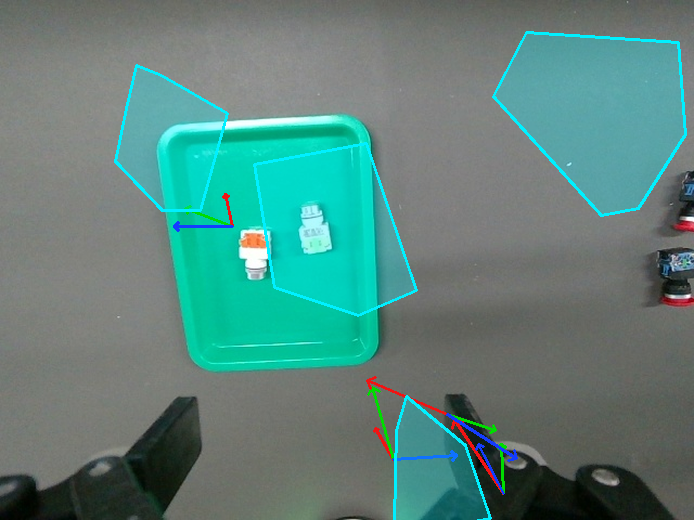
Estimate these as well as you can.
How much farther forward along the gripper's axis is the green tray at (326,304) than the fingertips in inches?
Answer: roughly 16.7 inches
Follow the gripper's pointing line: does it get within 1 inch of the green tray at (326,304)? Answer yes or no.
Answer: no
